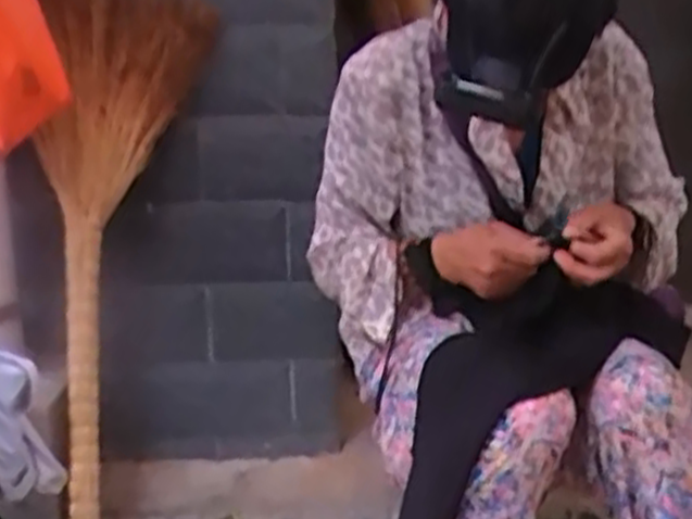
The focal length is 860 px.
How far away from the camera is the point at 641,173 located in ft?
3.525

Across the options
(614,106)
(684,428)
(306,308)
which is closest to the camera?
(684,428)

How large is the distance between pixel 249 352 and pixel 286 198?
0.958ft

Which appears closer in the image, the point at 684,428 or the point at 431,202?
the point at 684,428

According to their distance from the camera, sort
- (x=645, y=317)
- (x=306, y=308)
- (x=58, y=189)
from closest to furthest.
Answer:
(x=645, y=317), (x=58, y=189), (x=306, y=308)

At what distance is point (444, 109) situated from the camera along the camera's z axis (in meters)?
1.038

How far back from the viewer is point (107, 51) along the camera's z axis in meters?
1.404

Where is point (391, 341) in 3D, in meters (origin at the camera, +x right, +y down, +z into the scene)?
(0.054, 0.098, 1.028)

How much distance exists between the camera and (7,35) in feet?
3.805

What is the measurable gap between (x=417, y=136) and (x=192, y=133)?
21.56 inches

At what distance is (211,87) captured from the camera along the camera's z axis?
144.3cm

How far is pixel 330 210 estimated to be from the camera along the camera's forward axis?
111.3 centimetres

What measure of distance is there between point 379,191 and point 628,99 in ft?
1.043

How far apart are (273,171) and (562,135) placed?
578mm

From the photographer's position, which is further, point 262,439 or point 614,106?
point 262,439

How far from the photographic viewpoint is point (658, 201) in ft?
3.542

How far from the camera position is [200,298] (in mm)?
1547

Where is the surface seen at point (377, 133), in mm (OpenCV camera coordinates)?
(40, -159, 1083)

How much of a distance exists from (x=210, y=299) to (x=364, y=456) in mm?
398

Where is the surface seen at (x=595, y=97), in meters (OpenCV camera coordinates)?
(0.308, -0.200, 1.056)

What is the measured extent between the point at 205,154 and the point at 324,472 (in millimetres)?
599

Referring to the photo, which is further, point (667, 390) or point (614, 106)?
point (614, 106)

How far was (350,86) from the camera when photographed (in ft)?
3.605
